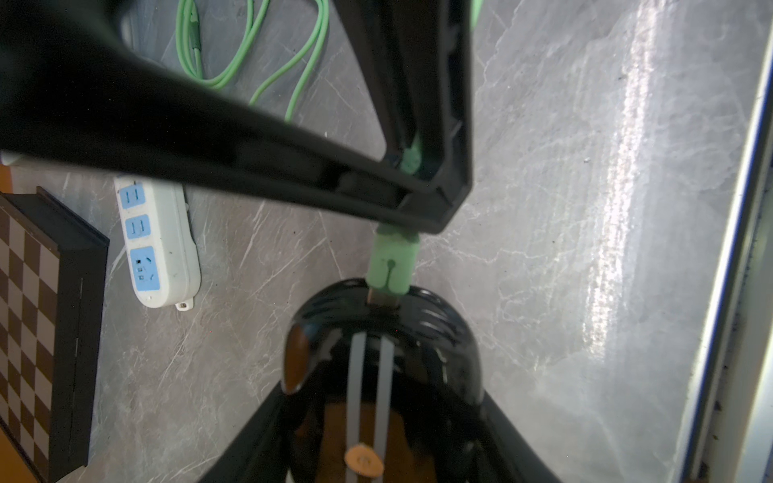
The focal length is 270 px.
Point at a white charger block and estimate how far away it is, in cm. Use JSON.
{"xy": [162, 255], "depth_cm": 21.4}
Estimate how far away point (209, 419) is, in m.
0.257
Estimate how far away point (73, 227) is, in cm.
29.3
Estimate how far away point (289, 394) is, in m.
0.072
